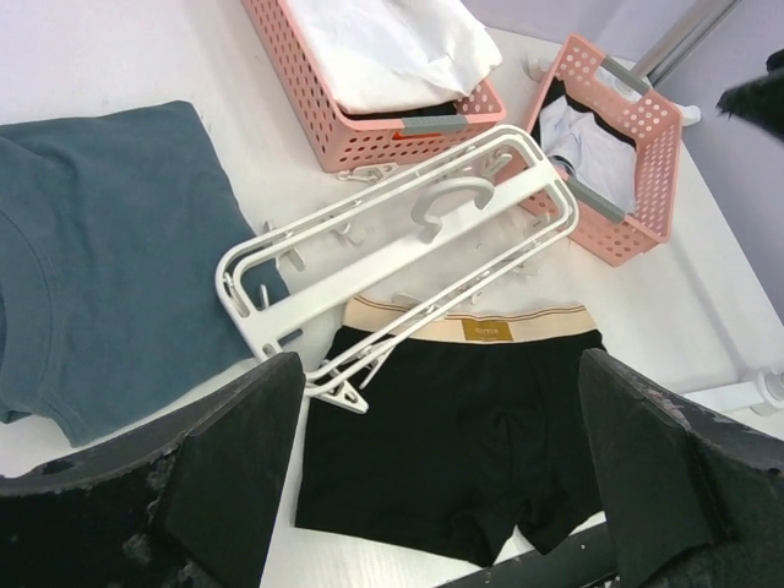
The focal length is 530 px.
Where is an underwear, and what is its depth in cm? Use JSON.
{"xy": [458, 464], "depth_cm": 45.3}
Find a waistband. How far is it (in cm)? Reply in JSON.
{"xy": [548, 324], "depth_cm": 57.5}
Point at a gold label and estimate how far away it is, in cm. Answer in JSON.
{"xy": [479, 330], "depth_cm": 53.3}
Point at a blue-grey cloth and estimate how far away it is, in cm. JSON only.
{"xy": [82, 219], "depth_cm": 38.6}
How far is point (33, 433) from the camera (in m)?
0.342
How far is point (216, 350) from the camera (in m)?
0.399
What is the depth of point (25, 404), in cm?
32.3
